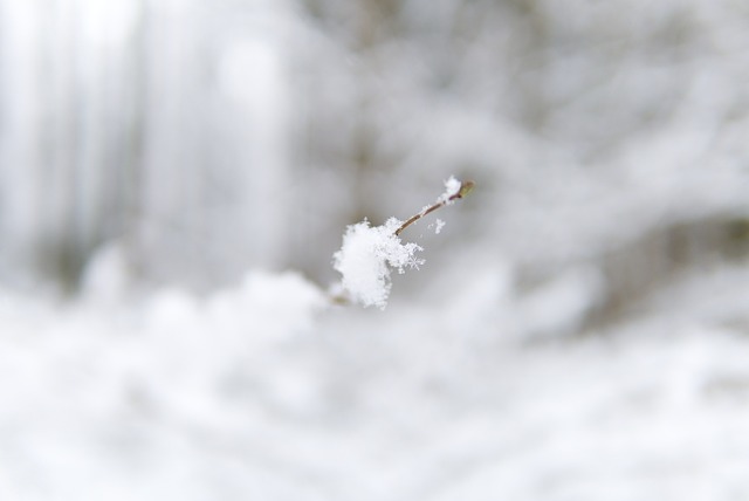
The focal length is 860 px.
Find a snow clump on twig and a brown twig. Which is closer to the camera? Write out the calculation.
Snow clump on twig: pixel (373, 261), depth ~ 21.0 cm
Brown twig: pixel (438, 205), depth ~ 18.9 cm
Comparison: 18.9 < 21.0
Closer to the camera: brown twig
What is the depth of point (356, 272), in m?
0.212
